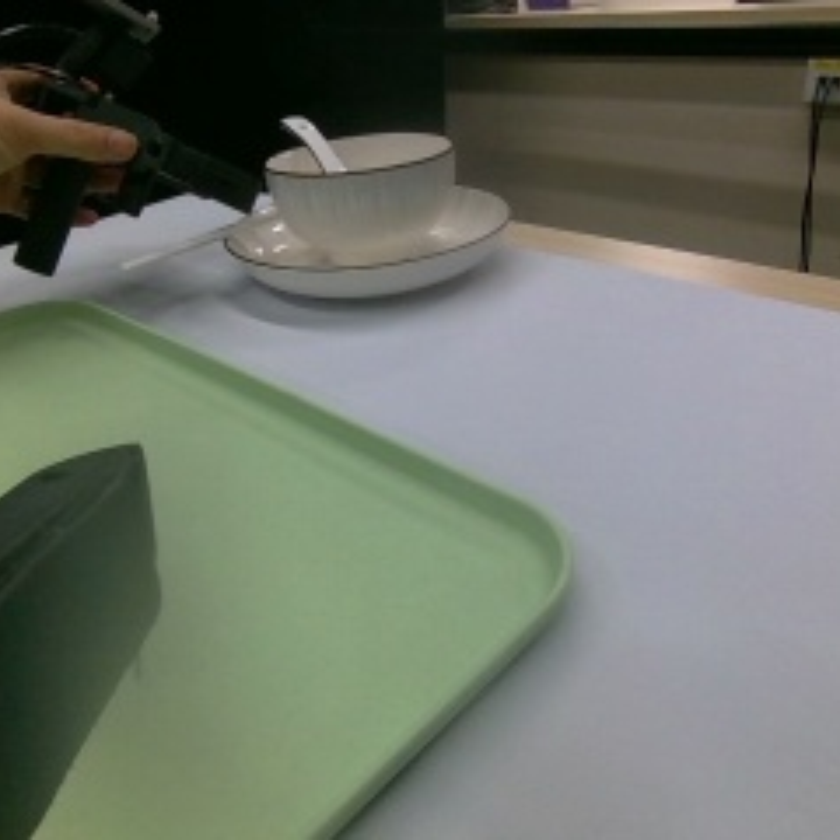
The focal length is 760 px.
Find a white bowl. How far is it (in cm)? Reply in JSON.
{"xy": [362, 211], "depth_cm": 42.4}
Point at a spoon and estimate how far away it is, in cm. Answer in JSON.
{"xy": [295, 124], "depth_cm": 49.1}
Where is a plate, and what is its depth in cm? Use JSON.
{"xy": [320, 271], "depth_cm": 40.8}
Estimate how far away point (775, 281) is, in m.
0.481
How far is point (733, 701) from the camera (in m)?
0.196
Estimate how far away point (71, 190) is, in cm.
44.5
